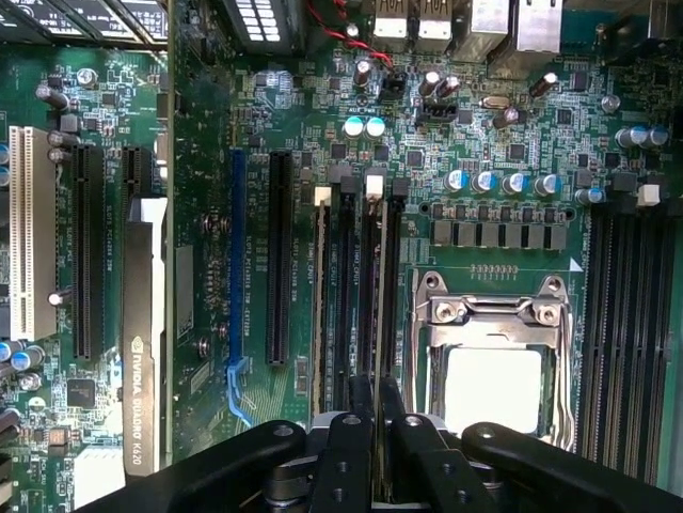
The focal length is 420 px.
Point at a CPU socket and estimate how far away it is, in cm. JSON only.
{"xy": [492, 352], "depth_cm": 18.4}
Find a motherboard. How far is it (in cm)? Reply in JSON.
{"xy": [512, 138], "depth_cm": 18.6}
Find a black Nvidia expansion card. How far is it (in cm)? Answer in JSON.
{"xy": [142, 331], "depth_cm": 11.6}
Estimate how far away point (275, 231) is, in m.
0.182
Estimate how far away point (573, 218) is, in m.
0.189
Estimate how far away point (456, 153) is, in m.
0.185
